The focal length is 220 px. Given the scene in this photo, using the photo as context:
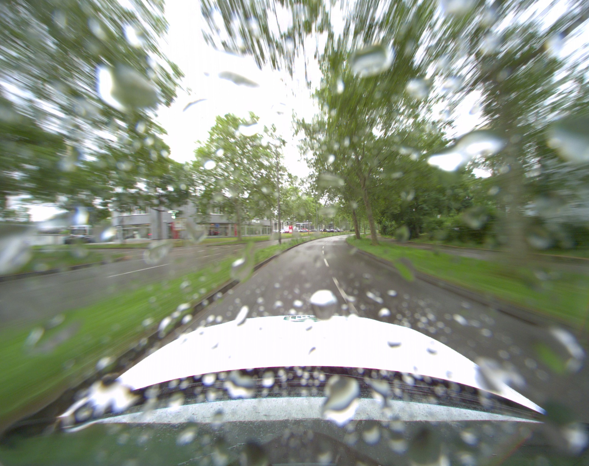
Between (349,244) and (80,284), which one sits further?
(349,244)

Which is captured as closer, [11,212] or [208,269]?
[208,269]

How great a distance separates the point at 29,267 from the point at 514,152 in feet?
54.7

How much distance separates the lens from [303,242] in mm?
31009

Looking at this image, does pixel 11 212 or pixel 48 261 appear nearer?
pixel 48 261

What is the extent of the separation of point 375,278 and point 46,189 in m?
31.4

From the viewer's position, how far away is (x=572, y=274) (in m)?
6.28

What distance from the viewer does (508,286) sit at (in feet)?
16.6

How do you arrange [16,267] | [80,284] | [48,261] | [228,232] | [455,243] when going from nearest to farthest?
[80,284] → [16,267] → [48,261] → [455,243] → [228,232]

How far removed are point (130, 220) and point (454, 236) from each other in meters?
50.7

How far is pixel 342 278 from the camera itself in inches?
281

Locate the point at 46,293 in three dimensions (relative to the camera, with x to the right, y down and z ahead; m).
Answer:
(-6.19, 1.49, 5.41)

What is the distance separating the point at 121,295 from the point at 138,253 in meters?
15.8

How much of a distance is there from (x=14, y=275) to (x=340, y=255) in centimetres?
1435

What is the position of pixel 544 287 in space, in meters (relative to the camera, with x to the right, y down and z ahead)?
(5.10, 1.14, 4.58)

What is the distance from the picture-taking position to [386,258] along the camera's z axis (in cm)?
1147

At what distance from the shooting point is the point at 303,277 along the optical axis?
729cm

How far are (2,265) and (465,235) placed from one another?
27928mm

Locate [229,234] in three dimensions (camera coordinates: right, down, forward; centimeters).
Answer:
(-1512, 58, 4829)

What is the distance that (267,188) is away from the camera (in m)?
34.9

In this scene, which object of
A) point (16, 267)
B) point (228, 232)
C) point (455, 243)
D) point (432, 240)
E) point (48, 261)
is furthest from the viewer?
point (228, 232)

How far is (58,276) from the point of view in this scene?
742 cm

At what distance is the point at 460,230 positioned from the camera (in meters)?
20.2
